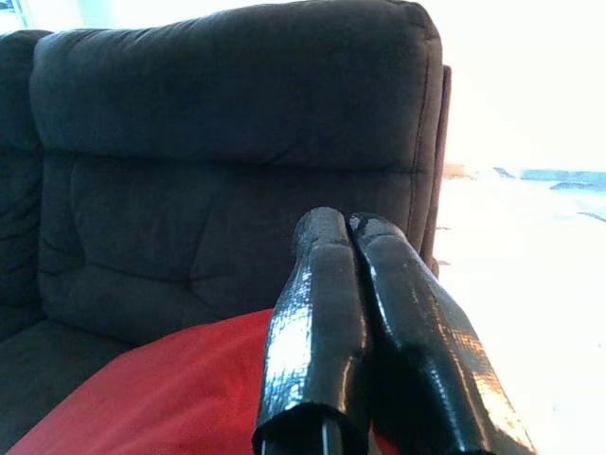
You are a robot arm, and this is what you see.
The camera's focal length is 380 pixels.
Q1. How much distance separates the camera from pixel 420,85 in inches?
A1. 17.6

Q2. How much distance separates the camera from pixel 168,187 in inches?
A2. 23.6

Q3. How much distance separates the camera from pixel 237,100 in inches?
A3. 19.5

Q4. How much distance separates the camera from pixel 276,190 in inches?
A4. 20.7

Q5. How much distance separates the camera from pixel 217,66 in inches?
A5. 19.5

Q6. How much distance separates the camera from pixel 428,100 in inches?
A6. 18.1

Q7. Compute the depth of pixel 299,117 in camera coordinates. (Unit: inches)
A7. 18.6

